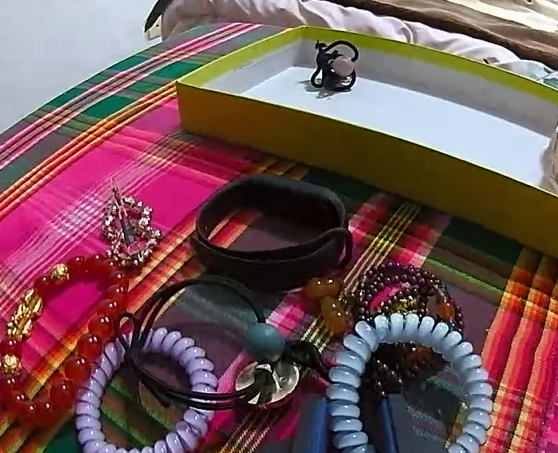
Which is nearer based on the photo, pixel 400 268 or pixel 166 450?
pixel 166 450

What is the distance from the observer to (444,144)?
240 mm

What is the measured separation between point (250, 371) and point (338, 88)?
0.737ft

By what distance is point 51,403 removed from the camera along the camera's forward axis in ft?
0.392

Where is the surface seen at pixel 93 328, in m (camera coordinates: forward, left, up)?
(0.140, 0.068, -0.033)

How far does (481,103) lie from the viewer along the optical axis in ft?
0.918

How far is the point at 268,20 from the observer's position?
0.726m

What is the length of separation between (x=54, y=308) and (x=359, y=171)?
157 millimetres

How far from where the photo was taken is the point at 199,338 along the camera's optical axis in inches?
5.90

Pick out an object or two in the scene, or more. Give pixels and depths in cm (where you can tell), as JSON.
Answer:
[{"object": "purple coil tie", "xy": [146, 401]}, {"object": "black band", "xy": [270, 233]}, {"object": "rhinestone clip", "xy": [131, 231], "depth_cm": 19.1}, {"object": "light blue coil tie", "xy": [408, 384]}, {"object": "black hair tie", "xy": [334, 64]}, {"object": "yellow-green tray", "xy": [422, 144]}]

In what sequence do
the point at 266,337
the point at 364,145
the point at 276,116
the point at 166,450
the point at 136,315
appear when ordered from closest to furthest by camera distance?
the point at 166,450 < the point at 266,337 < the point at 136,315 < the point at 364,145 < the point at 276,116

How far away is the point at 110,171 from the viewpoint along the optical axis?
241mm

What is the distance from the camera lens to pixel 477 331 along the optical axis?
0.469ft

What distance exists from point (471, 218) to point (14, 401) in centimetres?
20.9

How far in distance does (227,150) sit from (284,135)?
4.0 cm

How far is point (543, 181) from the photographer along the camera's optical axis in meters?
0.210

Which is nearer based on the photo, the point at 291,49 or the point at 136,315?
the point at 136,315

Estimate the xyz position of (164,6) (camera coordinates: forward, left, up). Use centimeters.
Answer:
(86.2, 27.8, 51.4)
